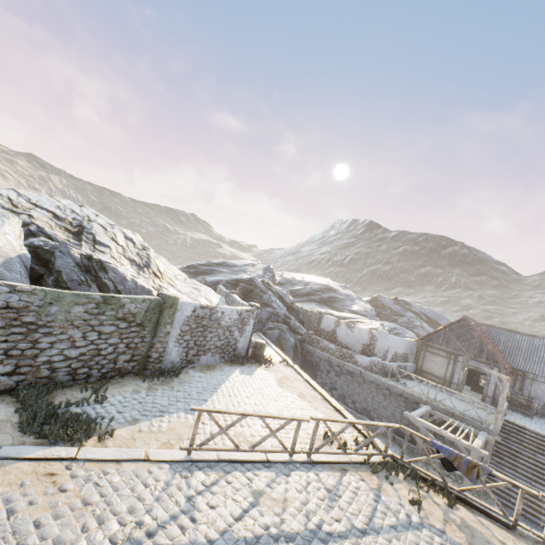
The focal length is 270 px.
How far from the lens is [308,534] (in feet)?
18.3

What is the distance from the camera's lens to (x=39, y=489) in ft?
16.5

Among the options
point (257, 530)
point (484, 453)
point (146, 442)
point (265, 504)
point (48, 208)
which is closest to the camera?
point (257, 530)

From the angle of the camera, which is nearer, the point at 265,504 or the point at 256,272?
the point at 265,504

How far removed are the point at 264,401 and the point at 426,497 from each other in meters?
5.86

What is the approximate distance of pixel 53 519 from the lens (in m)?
4.58

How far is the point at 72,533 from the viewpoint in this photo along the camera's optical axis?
14.6 ft

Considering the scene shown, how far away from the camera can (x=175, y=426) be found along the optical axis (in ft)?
26.1

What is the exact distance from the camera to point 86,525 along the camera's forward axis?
15.2ft

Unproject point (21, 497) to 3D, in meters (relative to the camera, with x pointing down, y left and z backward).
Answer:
(3.97, 4.42, -4.80)

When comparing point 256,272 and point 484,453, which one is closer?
point 484,453

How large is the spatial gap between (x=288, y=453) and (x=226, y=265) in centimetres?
2739

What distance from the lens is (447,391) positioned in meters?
21.1

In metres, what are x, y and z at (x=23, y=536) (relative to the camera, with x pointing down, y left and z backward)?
(4.10, 3.87, -4.24)

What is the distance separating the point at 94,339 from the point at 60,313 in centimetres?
139

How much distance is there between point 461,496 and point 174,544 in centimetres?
812

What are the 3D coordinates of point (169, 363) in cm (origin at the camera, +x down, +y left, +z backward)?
(385, 435, -1155)

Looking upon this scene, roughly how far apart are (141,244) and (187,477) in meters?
17.9

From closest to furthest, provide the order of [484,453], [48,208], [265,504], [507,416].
[265,504] → [484,453] → [48,208] → [507,416]

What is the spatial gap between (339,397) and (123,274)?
57.7 feet

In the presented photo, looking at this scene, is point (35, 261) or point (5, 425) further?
point (35, 261)

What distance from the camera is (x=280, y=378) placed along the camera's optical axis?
14188 millimetres

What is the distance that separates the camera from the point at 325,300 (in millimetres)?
35938
